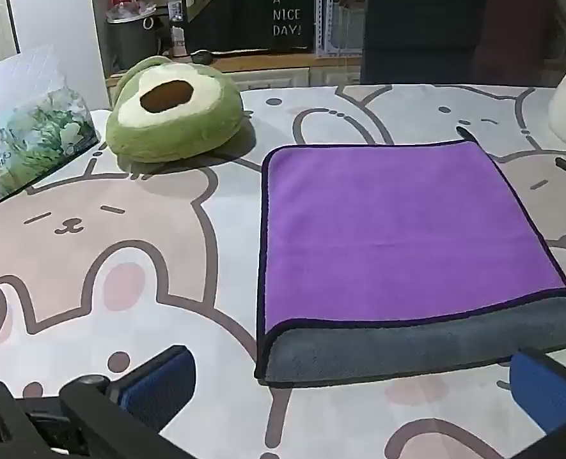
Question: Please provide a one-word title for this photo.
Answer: Folding

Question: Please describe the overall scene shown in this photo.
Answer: A purple cloth with dark edging lies on a surface covered with a cartoon animal print, and its near edge is folded over to show a grey underside. A green plush shaped like a halved avocado and a floral-patterned pack stand to the left. Two dark gripper fingers with blue pads enter from the bottom corners, and a cabinet and a dark sign with white lettering are visible in the background.

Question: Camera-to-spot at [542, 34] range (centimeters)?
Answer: Close to 187.4 cm.

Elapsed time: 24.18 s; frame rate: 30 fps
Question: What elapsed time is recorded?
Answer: 24.18 s

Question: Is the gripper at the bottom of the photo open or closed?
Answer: The gripper is open.

